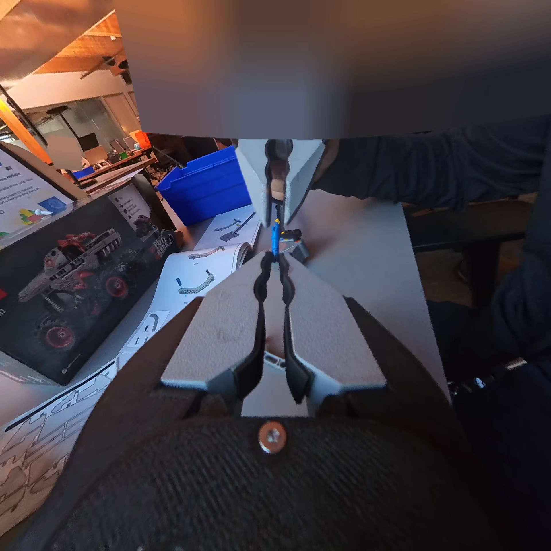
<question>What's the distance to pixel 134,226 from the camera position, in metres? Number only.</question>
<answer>0.359</answer>
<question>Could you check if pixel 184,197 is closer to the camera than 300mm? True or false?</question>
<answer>false</answer>
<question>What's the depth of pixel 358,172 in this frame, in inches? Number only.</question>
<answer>11.6</answer>
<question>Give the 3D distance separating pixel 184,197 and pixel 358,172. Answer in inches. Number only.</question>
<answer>14.5</answer>
